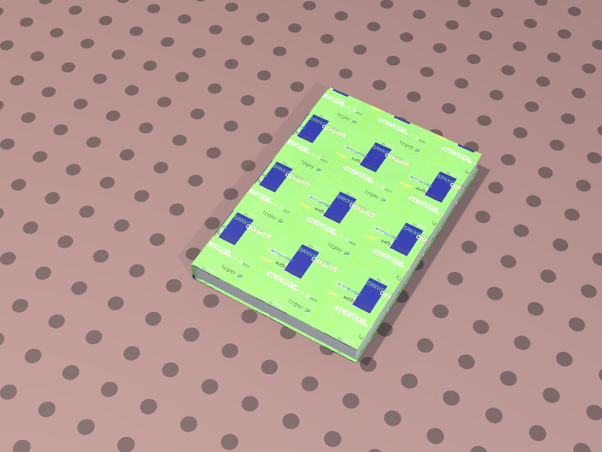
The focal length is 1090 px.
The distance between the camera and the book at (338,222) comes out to 79 cm.
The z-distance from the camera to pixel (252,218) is 79 cm.
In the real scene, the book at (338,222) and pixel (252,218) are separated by 6 cm, point to point.
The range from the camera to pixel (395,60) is 91 cm.
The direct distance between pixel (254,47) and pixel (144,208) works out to 19 cm.
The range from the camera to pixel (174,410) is 73 cm.
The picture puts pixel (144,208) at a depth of 82 cm.
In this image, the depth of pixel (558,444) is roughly 71 cm.
